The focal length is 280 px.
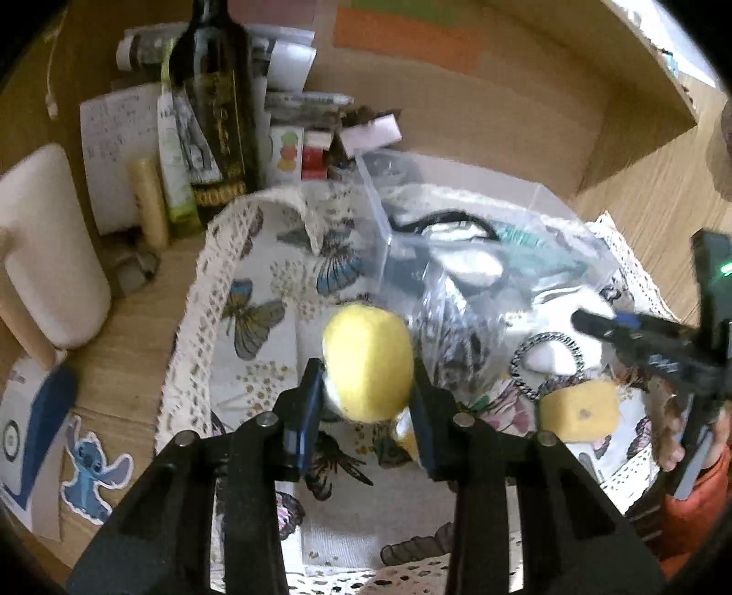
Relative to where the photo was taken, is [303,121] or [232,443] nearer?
[232,443]

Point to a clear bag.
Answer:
[449, 320]

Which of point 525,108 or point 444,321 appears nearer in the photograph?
point 444,321

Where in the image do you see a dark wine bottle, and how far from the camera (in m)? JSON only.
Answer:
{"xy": [212, 92], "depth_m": 0.142}

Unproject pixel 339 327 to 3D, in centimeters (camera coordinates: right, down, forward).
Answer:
(-1.0, 1.1, 10.3)

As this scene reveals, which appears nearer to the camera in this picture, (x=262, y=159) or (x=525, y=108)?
(x=262, y=159)

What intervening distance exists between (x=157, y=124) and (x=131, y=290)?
15.9 cm

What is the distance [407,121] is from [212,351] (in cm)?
38.4

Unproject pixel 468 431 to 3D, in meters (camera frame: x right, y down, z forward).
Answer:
(0.030, 0.040, 0.072)

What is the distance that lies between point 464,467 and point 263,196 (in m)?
0.21

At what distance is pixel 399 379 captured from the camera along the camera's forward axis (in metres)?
0.10

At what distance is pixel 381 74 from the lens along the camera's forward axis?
0.30 meters

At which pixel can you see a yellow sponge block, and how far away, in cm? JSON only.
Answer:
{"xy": [579, 409], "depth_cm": 12.1}

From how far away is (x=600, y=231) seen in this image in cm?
38.8

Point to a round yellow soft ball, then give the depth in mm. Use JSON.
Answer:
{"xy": [367, 362], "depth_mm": 94}

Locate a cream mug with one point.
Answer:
[42, 256]

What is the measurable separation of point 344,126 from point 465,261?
0.23 meters

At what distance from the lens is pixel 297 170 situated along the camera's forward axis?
27.8 centimetres

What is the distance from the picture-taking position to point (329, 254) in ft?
0.80

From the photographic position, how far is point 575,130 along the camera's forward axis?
352 mm

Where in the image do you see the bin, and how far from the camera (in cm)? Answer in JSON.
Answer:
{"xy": [572, 229], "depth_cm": 26.1}

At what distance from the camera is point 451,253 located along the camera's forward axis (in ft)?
0.54

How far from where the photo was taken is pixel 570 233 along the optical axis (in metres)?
0.27
